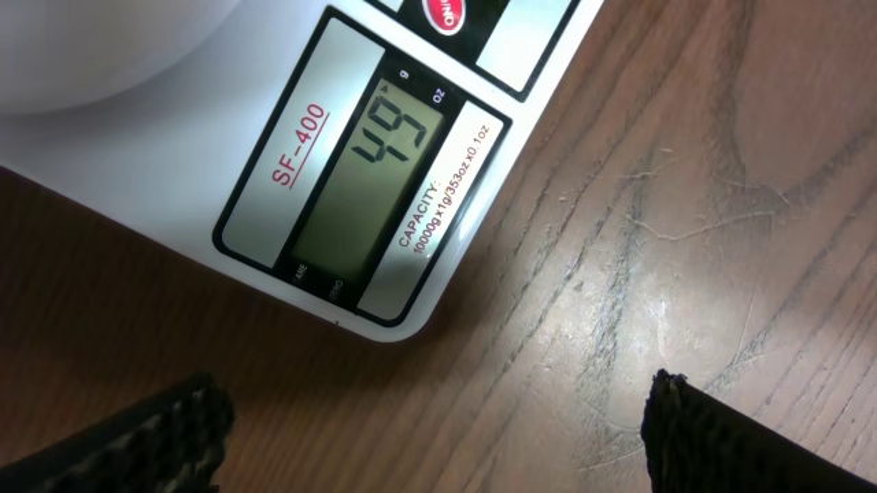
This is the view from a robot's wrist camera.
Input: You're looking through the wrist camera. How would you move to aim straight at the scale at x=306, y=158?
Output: left: 3.5 cm, up: 4.2 cm
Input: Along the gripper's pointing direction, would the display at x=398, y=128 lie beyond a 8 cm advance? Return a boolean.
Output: false
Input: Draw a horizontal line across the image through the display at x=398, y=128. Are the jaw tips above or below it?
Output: below
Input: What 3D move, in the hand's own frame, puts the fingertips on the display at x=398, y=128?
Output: left: 1.1 cm, up: 4.8 cm, forward: 5.2 cm
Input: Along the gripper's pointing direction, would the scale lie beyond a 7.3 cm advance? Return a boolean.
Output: false
